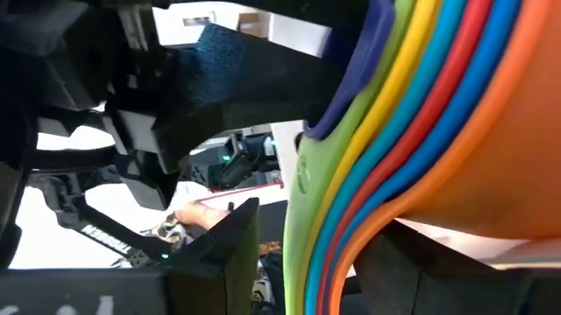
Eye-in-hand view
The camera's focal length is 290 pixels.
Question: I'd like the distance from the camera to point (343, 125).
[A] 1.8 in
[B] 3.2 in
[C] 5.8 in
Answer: B

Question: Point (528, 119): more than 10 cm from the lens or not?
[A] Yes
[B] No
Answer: B

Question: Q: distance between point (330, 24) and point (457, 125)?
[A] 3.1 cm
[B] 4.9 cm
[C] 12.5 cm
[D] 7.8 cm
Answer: B

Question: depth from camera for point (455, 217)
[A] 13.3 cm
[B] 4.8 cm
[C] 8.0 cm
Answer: C

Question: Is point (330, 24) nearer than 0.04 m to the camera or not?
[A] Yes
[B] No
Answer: B

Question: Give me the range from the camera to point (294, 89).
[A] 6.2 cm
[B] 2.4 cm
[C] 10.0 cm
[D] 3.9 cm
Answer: C

